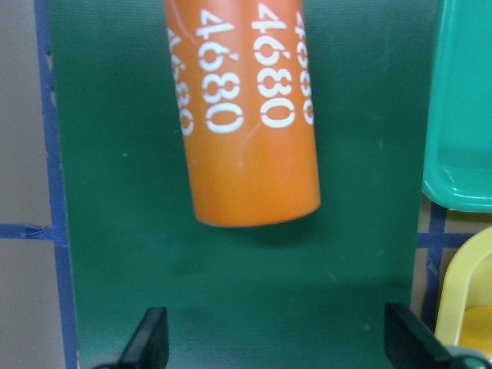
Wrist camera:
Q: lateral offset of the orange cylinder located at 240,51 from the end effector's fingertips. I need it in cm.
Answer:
Left 1.4 centimetres.
